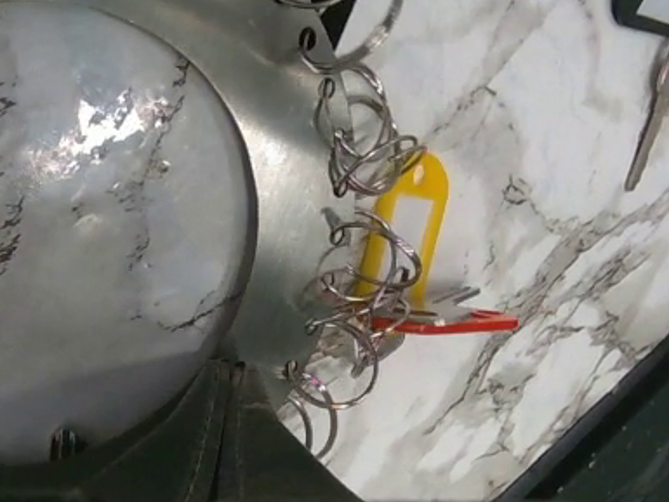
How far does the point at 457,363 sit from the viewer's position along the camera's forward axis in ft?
0.722

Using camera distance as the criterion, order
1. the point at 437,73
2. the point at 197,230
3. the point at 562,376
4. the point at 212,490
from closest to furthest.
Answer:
the point at 212,490 < the point at 197,230 < the point at 437,73 < the point at 562,376

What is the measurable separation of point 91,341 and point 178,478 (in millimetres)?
60

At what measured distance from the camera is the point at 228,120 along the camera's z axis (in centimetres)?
14.0

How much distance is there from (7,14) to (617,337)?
25.9 cm

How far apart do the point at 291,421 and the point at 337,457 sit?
0.026m

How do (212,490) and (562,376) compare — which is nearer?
(212,490)

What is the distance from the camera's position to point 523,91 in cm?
20.1

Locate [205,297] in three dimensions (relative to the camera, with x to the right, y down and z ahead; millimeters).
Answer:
(-29, 10, 149)

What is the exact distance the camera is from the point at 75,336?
5.12 inches

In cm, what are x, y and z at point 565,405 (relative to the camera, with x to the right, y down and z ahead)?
(9.1, 6.2, 27.8)

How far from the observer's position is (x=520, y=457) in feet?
0.880

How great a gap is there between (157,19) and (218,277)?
5.5 cm

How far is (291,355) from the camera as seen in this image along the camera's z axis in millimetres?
171

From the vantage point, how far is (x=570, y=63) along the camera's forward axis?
0.211 metres

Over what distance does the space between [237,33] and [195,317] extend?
6.0cm

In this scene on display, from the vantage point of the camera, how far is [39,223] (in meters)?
0.119

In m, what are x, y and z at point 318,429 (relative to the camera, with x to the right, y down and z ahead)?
(-0.005, 0.050, 0.187)

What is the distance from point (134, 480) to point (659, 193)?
249 mm

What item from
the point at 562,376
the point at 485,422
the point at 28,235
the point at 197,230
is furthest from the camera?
the point at 562,376

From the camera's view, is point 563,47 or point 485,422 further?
point 485,422

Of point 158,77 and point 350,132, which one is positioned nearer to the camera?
point 158,77

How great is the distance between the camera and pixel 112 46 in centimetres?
12.0
